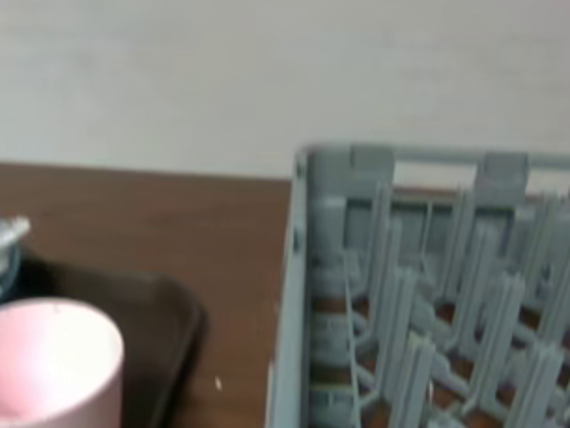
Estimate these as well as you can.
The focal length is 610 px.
Operator: Compared with the surface at column 217, row 219, is the rack wall at column 294, row 361 closer to the camera? Yes or no?
Robot: Yes.
Operator: From where the camera sits, does the surface at column 520, row 210 lie nearer than the surface at column 103, row 23? Yes or no?
Robot: Yes.
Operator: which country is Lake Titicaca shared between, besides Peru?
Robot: Lake Titicaca is shared between Peru and Bolivia.
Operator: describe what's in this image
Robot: A gray plastic dish rack with upright prongs sits on a brown wooden surface, with a pink cup and a dark tray to its left and a pale wall behind.
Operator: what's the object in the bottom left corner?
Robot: a pink cup
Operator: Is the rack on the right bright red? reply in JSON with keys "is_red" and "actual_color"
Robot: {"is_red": false, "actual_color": "gray"}
Operator: So how far away from us is the surface at column 522, row 240 in this picture? Measure in centimeters.
Robot: 46.0
